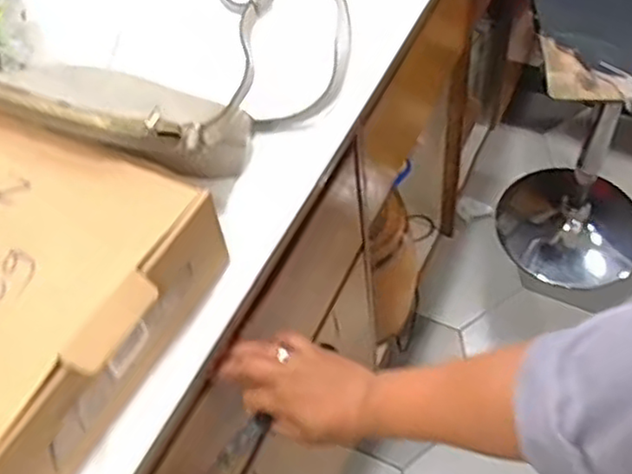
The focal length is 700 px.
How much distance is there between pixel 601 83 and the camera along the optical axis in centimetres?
115.0

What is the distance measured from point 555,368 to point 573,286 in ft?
4.270

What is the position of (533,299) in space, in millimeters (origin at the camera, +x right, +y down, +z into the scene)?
(511, 144, 1579)

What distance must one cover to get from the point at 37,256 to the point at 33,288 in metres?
0.031

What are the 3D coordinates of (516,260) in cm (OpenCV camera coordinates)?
(49.8, 5.6, 166.9)

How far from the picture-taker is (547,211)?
1673mm

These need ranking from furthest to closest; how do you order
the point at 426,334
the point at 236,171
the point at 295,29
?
1. the point at 426,334
2. the point at 295,29
3. the point at 236,171

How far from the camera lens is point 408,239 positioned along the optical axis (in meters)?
1.368

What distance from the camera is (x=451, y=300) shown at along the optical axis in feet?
5.472

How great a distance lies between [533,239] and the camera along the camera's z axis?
1.663 m

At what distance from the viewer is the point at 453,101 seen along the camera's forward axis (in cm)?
133.5

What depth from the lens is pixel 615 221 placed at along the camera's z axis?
168.8cm

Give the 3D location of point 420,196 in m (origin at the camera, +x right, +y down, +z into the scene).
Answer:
(0.237, -0.092, 1.522)

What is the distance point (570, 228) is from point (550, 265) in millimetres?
113

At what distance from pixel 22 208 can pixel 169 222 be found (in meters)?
0.120

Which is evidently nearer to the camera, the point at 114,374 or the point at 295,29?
the point at 114,374

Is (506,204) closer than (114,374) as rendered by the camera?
No

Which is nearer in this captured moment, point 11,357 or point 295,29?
point 11,357

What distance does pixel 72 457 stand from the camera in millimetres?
555

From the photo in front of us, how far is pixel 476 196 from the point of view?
1.707 metres

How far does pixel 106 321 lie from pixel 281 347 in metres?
0.183

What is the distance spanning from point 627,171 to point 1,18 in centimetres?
155.2

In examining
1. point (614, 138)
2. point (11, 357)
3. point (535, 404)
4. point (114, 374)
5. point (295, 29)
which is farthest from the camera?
point (614, 138)
